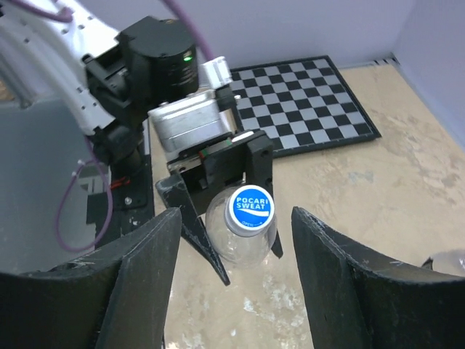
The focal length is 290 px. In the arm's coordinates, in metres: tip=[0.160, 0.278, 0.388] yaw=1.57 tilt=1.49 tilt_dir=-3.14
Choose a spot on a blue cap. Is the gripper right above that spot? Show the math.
Blue cap: at (251, 205)
Where the gripper would land: (233, 324)
Gap right in the image ≈ 0.010 m
Gap up in the image ≈ 0.018 m
Image right, in the arm's axes = (cos(yaw), sin(yaw)) = (cos(1.57), sin(1.57)) = (0.001, 1.000)
Image up, in the arm's axes = (-sin(yaw), cos(yaw)) = (-1.000, 0.001)
Move = gap right * image right + gap up * image up = 0.010 * (0.001, 1.000) + 0.018 * (-1.000, 0.001) = (-0.018, 0.010) m
New position = tip + move = (0.160, 0.278) + (-0.018, 0.010) = (0.142, 0.288) m
Length of the move = sqrt((-0.018)^2 + 0.010^2) = 0.021 m
Lined up (within 0.02 m)? 0.021 >= 0.02, so no
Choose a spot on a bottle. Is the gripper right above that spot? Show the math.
Bottle: at (241, 227)
Where the gripper would land: (233, 324)
Gap right in the image ≈ 0.004 m
Gap up in the image ≈ 0.005 m
Image right, in the arm's axes = (cos(yaw), sin(yaw)) = (cos(1.57), sin(1.57)) = (0.001, 1.000)
Image up, in the arm's axes = (-sin(yaw), cos(yaw)) = (-1.000, 0.001)
Move = gap right * image right + gap up * image up = 0.004 * (0.001, 1.000) + 0.005 * (-1.000, 0.001) = (-0.005, 0.004) m
New position = tip + move = (0.160, 0.278) + (-0.005, 0.004) = (0.155, 0.282) m
Length of the move = sqrt((-0.005)^2 + 0.004^2) = 0.006 m
Lined up (within 0.02 m)? 0.006 < 0.02, so yes
